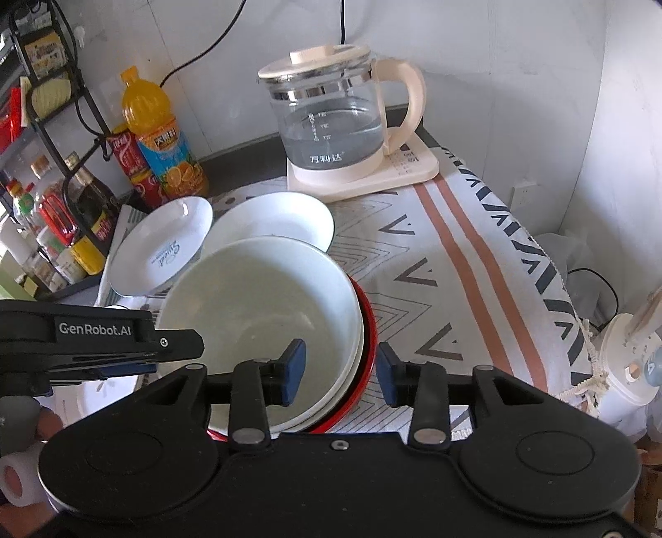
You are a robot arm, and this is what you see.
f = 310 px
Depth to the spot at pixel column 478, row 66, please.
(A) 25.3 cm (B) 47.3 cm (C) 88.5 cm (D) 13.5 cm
B
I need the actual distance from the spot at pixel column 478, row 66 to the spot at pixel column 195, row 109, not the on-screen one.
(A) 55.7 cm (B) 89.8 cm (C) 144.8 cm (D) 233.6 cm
A
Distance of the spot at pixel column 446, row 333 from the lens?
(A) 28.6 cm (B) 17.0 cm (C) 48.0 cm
A
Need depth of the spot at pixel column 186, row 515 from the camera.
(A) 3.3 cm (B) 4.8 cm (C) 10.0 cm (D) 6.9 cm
A
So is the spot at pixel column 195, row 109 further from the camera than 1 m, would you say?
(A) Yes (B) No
B
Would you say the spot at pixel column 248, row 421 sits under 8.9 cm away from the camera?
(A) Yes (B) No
A
